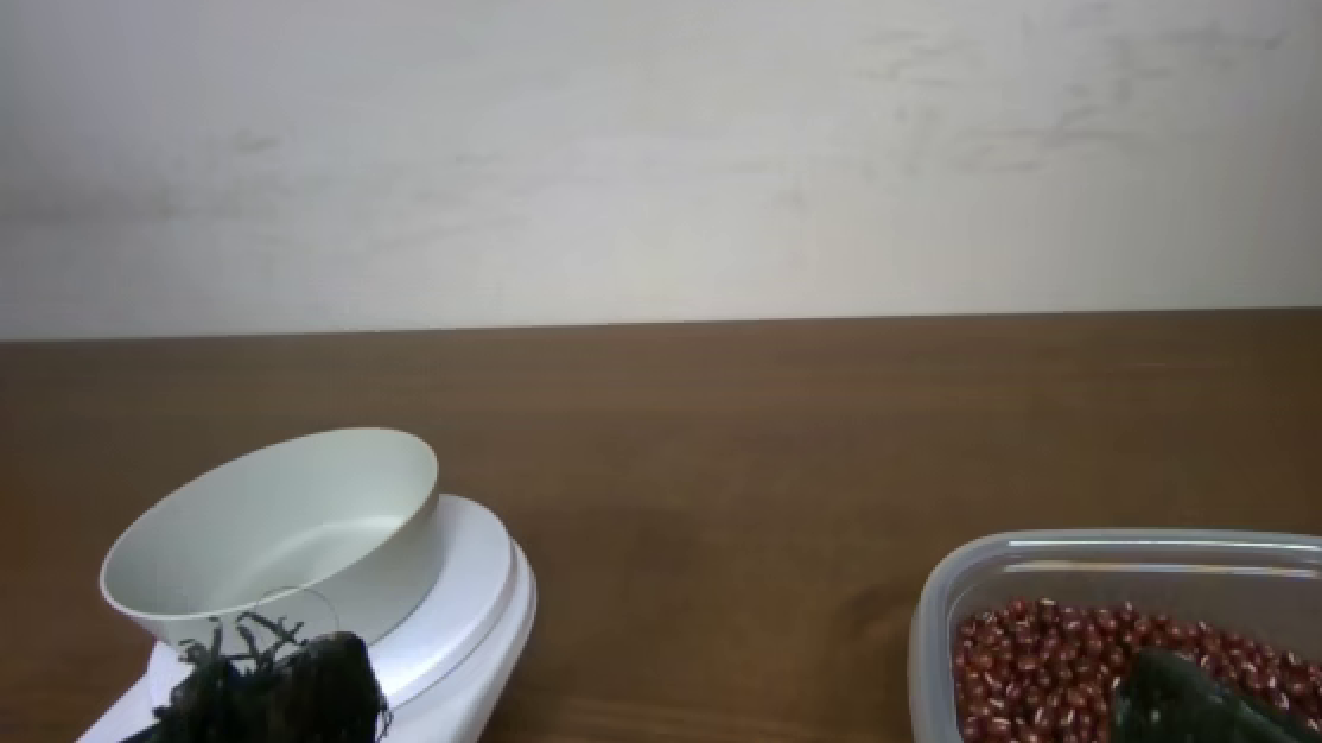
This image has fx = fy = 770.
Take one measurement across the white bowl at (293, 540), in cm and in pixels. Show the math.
True size ≈ 11.9 cm
Edge pixels: (113, 549), (435, 532)
Size in the image = sqrt((435 - 113)^2 + (549 - 532)^2) = 322 px
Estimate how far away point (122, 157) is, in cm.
67.3
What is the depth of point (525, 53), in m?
0.571
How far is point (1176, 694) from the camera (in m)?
0.083
